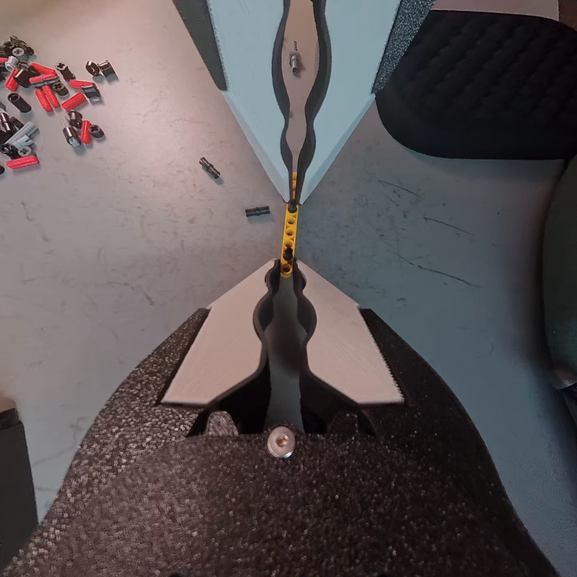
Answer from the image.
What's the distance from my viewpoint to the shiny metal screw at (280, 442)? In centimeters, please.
5.4

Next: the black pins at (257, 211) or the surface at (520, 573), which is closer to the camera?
surface at (520, 573)

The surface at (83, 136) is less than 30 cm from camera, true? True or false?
True.

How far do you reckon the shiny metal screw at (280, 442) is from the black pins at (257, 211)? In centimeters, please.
13.5

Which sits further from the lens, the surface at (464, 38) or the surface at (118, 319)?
surface at (464, 38)

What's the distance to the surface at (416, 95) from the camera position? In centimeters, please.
17.0

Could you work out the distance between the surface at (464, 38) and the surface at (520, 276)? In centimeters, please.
18.6

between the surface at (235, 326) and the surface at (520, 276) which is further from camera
surface at (520, 276)

